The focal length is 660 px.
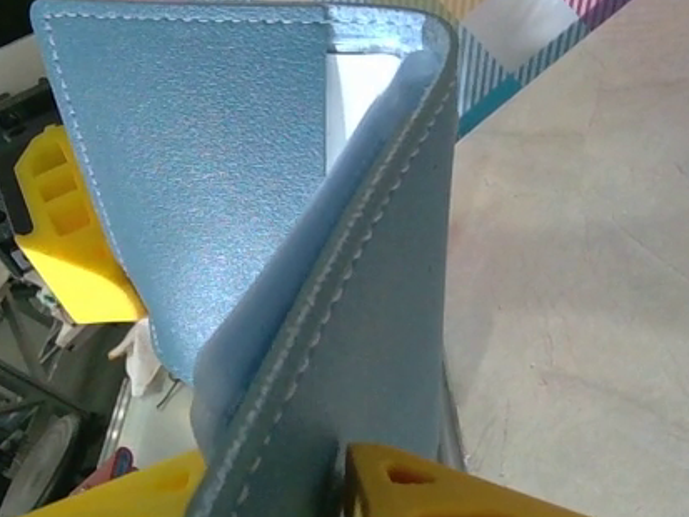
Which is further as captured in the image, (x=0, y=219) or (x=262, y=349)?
(x=0, y=219)

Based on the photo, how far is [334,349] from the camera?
7.9 centimetres

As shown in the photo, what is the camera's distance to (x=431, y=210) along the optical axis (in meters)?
0.10

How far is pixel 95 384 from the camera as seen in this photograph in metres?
3.44

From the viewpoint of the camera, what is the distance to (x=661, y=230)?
1.487ft

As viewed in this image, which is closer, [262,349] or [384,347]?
[262,349]

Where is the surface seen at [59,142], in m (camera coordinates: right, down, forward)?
(-0.083, -0.034, 0.182)

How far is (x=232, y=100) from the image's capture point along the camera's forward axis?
11.4cm

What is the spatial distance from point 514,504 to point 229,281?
0.08m

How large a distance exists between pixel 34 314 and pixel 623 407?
3745 mm

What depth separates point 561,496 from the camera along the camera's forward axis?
39.7 cm

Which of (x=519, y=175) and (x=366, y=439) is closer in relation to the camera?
(x=366, y=439)

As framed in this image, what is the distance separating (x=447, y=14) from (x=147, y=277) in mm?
620

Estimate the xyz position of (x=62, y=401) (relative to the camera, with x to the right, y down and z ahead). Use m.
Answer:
(-1.460, 0.741, 3.285)

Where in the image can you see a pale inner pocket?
[354, 99]

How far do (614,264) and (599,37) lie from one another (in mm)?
271

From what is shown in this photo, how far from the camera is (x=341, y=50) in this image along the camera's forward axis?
4.24 inches

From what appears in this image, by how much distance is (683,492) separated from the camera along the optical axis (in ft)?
1.15
